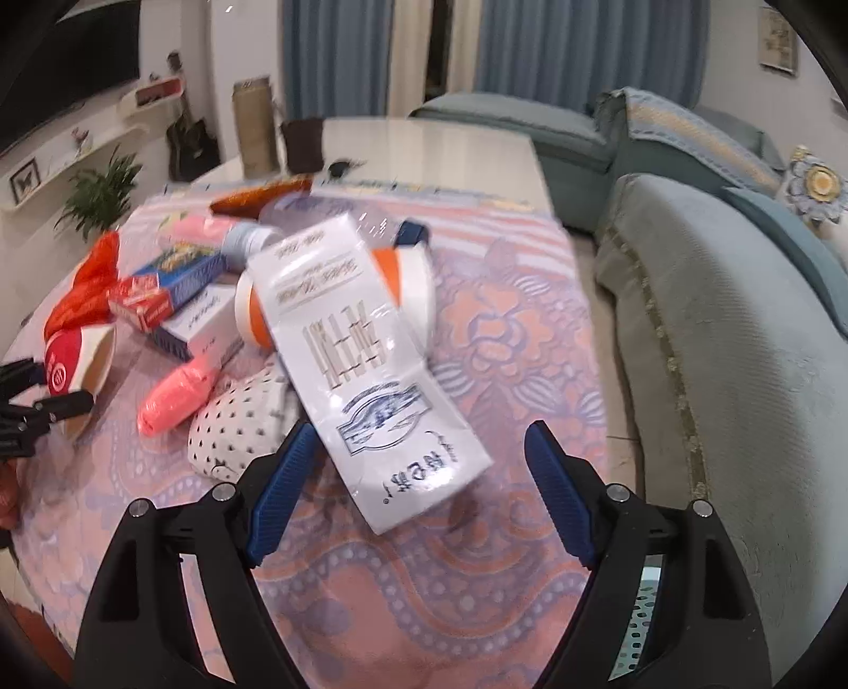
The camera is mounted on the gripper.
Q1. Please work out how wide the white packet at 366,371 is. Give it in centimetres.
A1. About 5.1 centimeters

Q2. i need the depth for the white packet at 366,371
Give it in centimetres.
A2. About 12.8 centimeters

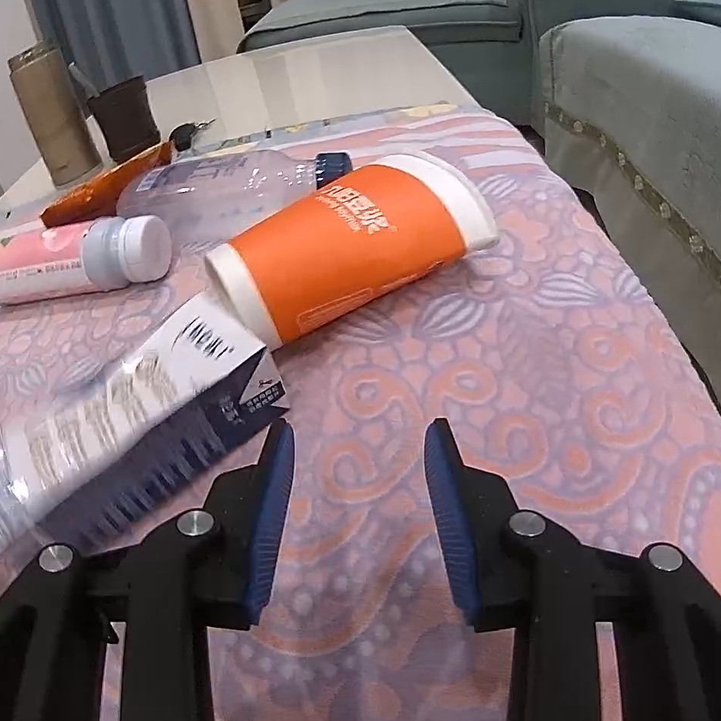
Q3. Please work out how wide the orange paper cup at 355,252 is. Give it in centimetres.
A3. About 5.7 centimeters

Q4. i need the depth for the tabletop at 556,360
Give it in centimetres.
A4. About 18.0 centimeters

